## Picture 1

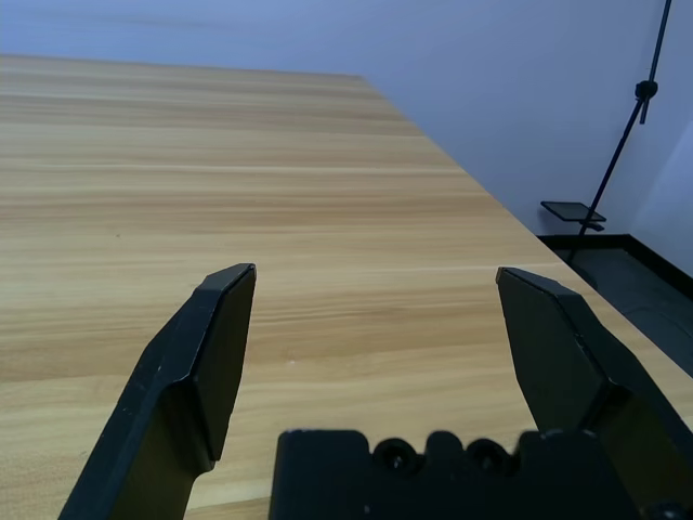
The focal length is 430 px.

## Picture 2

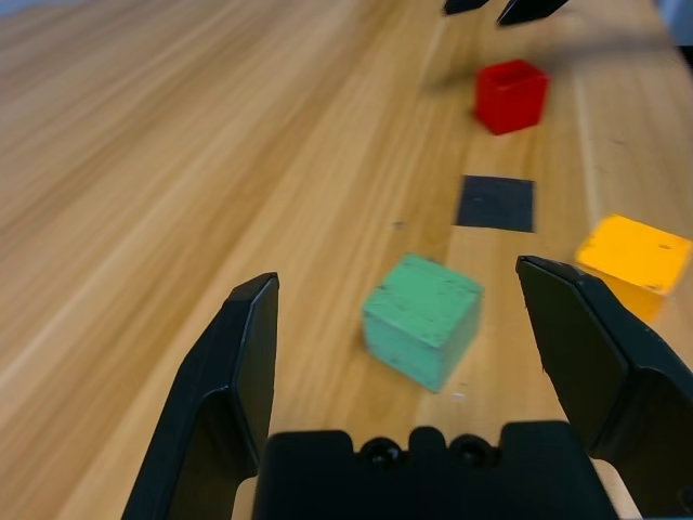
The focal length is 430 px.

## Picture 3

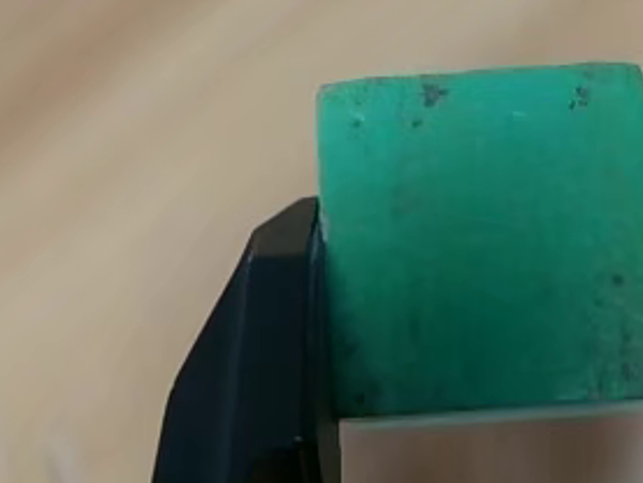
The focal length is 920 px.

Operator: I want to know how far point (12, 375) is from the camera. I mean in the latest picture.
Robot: About 188 mm
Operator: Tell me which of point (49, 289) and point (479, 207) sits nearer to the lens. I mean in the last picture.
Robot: Point (479, 207)
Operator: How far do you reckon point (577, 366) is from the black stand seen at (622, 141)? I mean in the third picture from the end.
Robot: About 1765 mm
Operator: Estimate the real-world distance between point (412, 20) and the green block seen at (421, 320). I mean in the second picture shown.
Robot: About 491 mm
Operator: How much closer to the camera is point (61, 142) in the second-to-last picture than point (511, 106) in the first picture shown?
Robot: 971 mm
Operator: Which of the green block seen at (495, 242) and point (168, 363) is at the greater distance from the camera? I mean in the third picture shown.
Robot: Point (168, 363)
